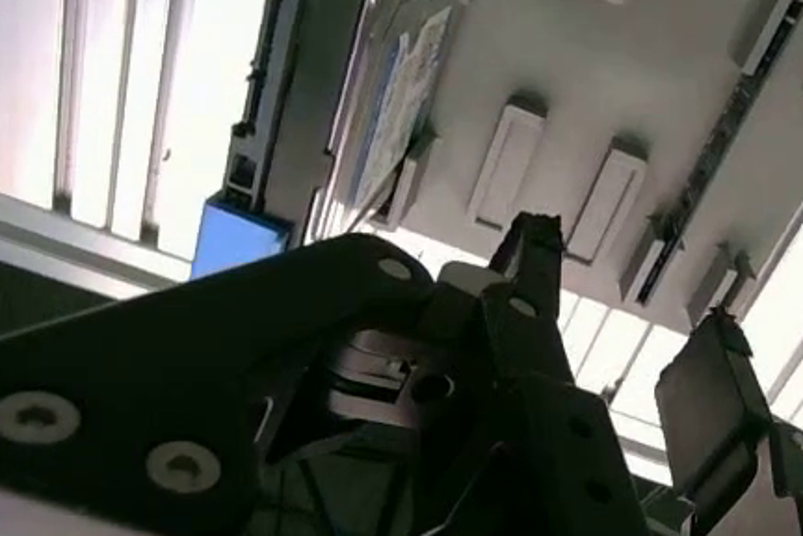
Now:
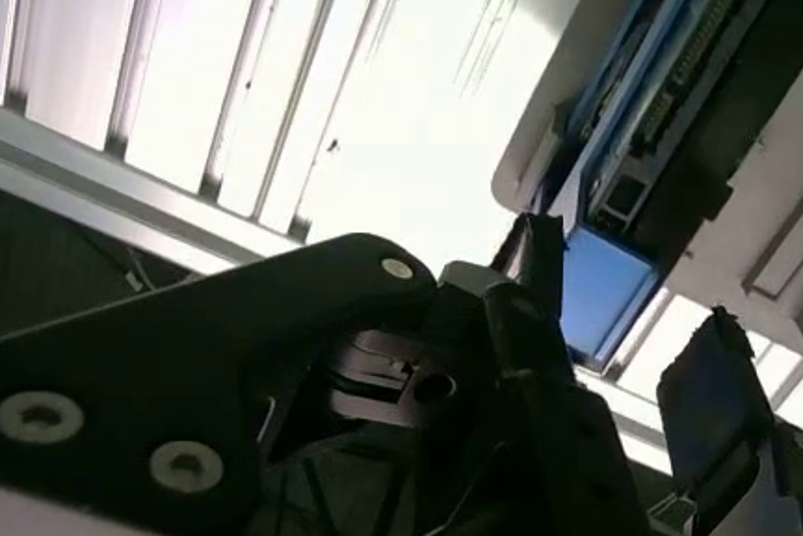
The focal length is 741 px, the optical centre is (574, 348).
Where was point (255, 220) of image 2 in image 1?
[108, 230]
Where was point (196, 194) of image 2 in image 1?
[50, 210]
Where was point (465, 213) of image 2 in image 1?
hidden
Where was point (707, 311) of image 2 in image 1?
hidden
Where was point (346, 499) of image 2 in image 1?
[353, 501]
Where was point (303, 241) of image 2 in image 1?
[157, 247]
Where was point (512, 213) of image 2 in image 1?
[337, 204]
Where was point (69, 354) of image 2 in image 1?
on the gripper
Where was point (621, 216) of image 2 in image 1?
[248, 193]
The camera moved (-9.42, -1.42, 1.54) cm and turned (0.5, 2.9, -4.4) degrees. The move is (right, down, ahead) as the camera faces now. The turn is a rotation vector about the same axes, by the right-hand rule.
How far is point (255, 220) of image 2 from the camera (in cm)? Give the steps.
Match in image 1: (108, 230)
Lens distortion: small
With the camera's turn undone = (108, 230) rotated by (-0.5, -2.9, 4.4) degrees = (65, 195)
Disparity in x = 65 - 255 = -190 px
Pixels from centre = 65 - 574 = -509 px
Depth = (focal length * move right - pixels from centre * move ahead) / disparity = (741 * (-9.42) - (-509) * 1.54) / (-190) = (-6980.22 - (-783.86)) / (-190) = -6196.36 / (-190) = 32.6 cm
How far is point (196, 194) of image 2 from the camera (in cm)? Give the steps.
Match in image 1: (50, 210)
Lens distortion: too large to triangulate
Depth by eye ~ 31.5 cm
